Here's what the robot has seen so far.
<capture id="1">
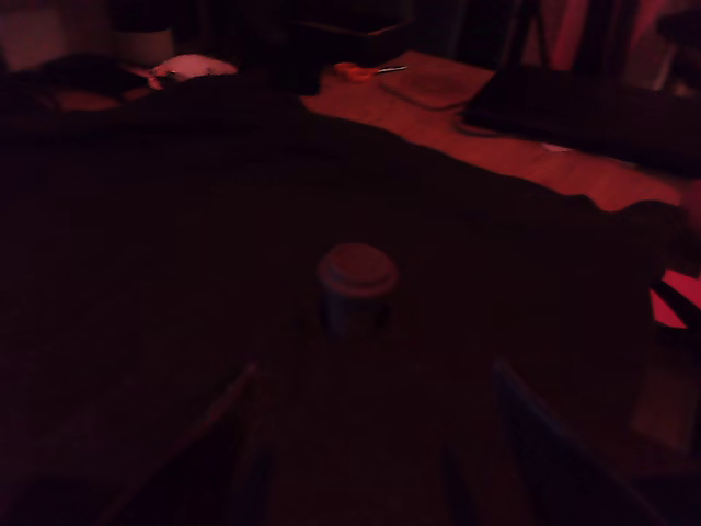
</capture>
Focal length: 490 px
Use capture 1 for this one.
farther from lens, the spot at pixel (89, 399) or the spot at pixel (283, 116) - The spot at pixel (283, 116)
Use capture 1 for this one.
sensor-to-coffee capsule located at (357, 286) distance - 22.0cm
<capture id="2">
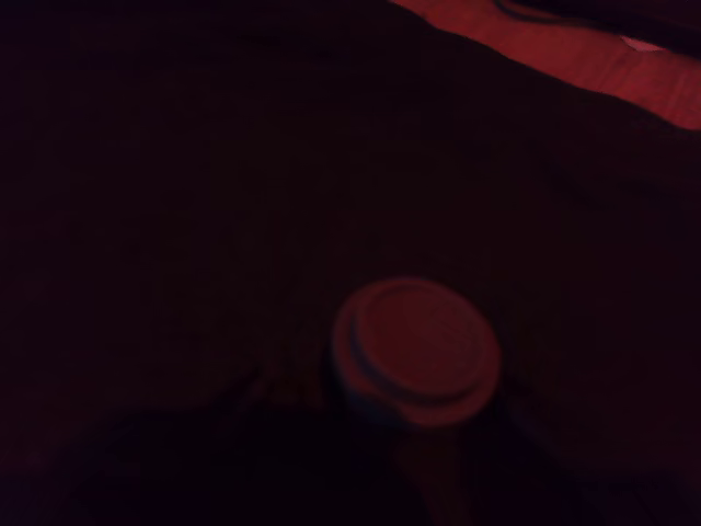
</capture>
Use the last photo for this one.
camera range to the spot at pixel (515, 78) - 23.6cm
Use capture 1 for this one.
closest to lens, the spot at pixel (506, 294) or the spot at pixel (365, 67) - The spot at pixel (506, 294)
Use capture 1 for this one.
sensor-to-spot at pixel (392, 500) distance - 18.1cm
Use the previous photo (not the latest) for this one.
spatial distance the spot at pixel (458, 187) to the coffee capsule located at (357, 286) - 16.8cm
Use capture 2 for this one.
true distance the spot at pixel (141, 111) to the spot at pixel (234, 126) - 3.5cm
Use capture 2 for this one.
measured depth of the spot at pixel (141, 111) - 18.9cm
